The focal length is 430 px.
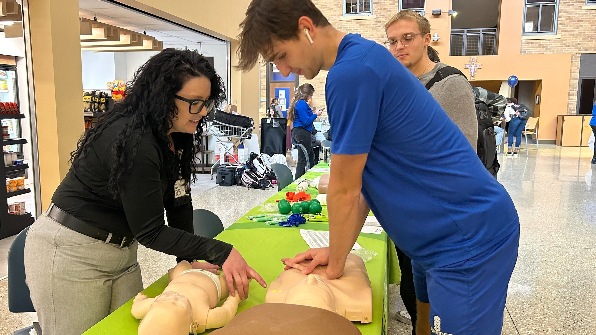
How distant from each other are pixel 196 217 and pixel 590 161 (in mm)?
11759

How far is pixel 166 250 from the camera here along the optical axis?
132 centimetres

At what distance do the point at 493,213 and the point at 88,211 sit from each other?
4.08 ft

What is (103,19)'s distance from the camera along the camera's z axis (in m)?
7.18

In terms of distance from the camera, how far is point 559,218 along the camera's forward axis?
17.5ft

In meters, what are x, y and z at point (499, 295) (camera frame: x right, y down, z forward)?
(0.53, 0.34, 1.17)

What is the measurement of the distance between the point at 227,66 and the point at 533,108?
1385 centimetres

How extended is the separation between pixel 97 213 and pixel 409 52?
5.25 ft

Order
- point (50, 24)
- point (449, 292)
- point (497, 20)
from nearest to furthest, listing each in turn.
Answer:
point (449, 292), point (50, 24), point (497, 20)

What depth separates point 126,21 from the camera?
7416 mm

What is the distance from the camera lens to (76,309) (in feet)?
4.76

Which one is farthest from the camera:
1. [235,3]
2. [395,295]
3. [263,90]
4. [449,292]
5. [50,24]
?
[263,90]

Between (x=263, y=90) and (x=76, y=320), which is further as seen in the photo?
(x=263, y=90)

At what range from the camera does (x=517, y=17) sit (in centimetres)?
1613

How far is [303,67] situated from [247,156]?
24.9 ft

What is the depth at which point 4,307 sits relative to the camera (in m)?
2.83

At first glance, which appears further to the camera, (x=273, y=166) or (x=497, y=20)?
(x=497, y=20)

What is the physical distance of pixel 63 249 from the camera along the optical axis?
1427 millimetres

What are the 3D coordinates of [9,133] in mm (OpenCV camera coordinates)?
(-3031, -359, 4474)

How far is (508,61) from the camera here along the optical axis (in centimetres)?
1631

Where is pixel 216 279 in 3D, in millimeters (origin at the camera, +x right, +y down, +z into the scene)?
(-242, 331, 1276)

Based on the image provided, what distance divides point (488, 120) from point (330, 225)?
1719 mm

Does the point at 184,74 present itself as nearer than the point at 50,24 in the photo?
Yes
